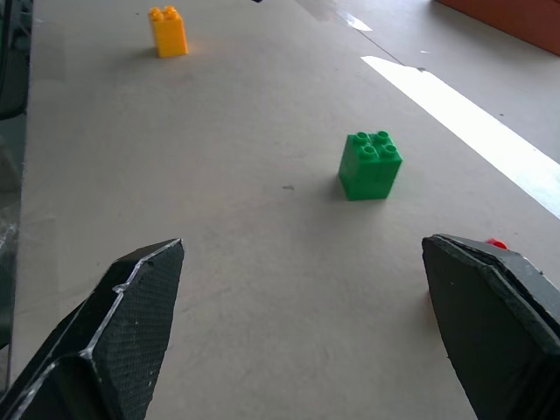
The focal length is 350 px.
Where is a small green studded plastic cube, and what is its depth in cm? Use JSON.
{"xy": [370, 164], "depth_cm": 22.2}
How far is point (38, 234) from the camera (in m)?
0.213
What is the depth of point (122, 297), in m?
0.065
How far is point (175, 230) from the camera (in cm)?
22.1
